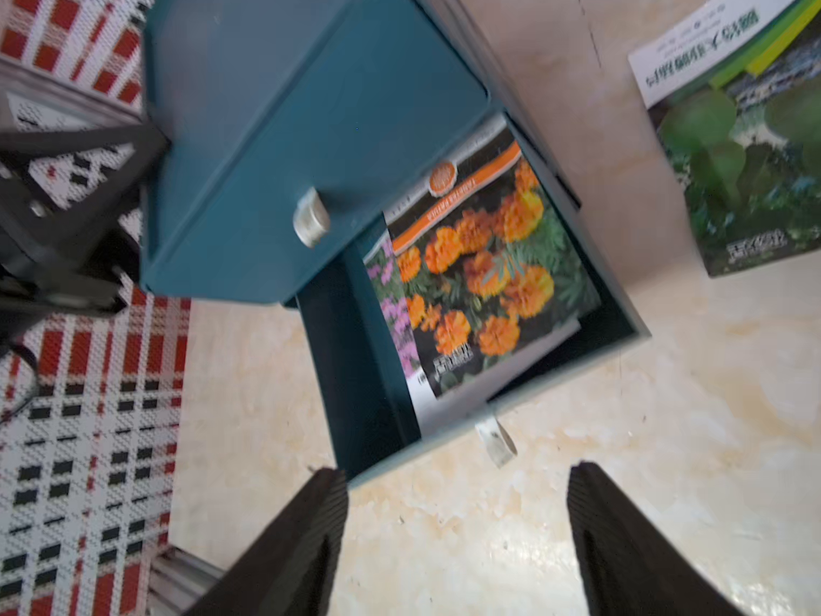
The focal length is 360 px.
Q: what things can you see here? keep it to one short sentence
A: a teal cabinet with an open drawer, a few packets with plant pictures, black gripper parts and a red, black and white checked material.
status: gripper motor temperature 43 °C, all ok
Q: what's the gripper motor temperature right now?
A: 43 °c
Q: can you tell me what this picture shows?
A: a gripper's view of a small teal cabinet with an open drawer holding flower-covered packets, with another green packet lying on the pale surface nearby.
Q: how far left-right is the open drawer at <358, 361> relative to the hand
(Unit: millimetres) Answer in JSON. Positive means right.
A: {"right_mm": -67}
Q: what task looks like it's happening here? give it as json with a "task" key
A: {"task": "putting packets into or taking them out of an open drawer"}
